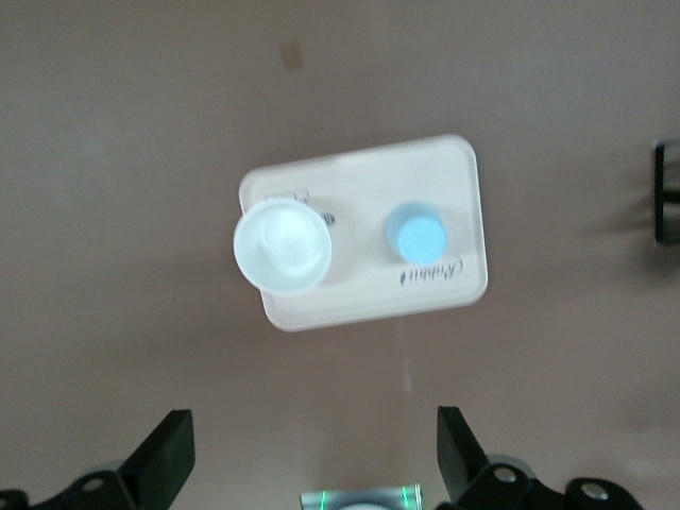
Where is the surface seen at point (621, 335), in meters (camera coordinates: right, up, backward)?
(0.384, -0.105, -0.565)

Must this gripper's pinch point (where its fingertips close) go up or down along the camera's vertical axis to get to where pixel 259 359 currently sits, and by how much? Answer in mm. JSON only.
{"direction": "down", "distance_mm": 81}

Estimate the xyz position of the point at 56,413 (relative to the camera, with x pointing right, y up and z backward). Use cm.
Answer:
(-43.3, -23.3, -61.7)

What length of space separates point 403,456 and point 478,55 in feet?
1.839

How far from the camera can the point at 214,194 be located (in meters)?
0.539

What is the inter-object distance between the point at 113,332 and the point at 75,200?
19.0cm

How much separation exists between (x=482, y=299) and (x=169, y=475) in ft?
1.629

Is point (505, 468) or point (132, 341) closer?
point (505, 468)

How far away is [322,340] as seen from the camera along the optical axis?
22.81 inches

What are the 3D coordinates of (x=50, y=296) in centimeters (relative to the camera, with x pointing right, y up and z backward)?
(-41.4, -5.3, -57.7)

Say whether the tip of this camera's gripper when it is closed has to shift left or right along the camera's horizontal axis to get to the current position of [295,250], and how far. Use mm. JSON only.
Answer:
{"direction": "left", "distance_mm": 51}

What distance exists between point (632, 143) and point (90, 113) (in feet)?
2.247

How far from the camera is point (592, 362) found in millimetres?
575

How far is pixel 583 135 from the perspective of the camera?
1.671 feet

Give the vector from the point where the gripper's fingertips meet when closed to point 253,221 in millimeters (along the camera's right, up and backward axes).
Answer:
(-100, 109, -342)

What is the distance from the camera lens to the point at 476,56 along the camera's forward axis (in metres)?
0.492

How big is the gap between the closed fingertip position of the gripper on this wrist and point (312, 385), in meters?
0.448

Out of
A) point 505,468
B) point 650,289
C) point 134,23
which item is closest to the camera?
point 505,468

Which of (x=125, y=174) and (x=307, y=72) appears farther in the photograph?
(x=125, y=174)

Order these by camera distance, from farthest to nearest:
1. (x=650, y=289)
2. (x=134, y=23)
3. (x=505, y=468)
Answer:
(x=650, y=289) > (x=134, y=23) > (x=505, y=468)

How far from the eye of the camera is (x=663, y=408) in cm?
58.7

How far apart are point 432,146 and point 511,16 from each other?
0.172m

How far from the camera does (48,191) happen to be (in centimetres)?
54.4

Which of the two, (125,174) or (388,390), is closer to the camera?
(125,174)

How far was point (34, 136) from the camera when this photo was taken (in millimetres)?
529

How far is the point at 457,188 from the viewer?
525 millimetres

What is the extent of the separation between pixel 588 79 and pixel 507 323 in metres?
0.323
